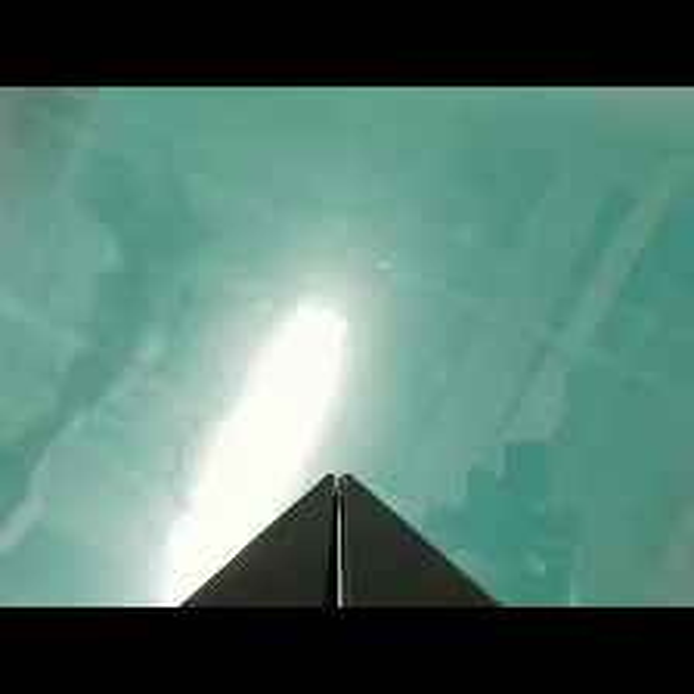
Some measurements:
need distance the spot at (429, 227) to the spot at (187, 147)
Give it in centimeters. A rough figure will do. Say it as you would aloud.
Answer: fourteen centimetres
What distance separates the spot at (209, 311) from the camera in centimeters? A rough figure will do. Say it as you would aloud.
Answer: thirty-nine centimetres
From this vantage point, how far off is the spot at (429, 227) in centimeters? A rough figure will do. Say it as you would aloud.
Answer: thirty-seven centimetres
